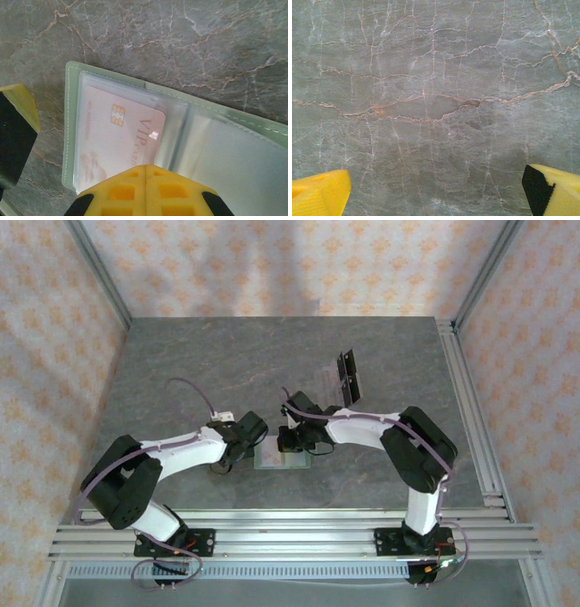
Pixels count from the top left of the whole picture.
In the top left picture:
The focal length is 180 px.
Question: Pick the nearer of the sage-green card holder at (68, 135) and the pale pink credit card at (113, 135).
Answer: the pale pink credit card

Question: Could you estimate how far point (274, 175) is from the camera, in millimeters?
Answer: 75 millimeters

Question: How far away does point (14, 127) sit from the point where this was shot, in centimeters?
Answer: 10.6 centimeters

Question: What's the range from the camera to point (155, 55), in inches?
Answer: 3.7 inches

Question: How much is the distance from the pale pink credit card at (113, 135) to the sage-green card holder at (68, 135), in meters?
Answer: 0.050 meters

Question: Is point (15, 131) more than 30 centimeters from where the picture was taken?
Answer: nope

